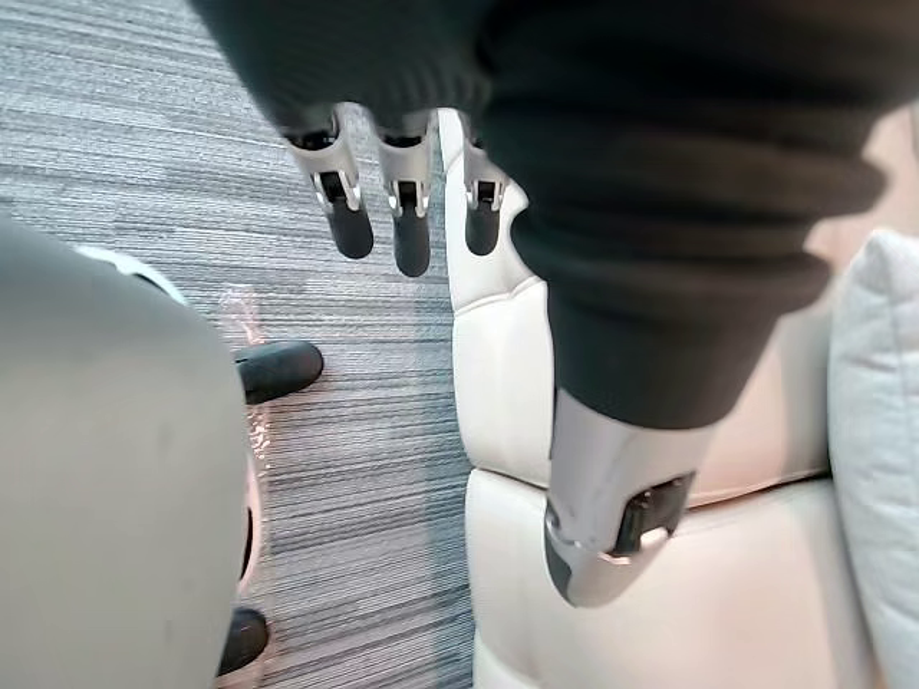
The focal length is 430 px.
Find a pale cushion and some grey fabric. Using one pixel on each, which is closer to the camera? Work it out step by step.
Pale cushion: pixel (876, 322), depth ≈ 32.2 cm
Grey fabric: pixel (138, 150), depth ≈ 54.1 cm
Depths: 32.2 < 54.1
Closer to the camera: pale cushion
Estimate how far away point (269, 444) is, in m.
0.546
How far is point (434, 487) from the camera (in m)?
0.634
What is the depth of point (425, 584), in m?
0.615
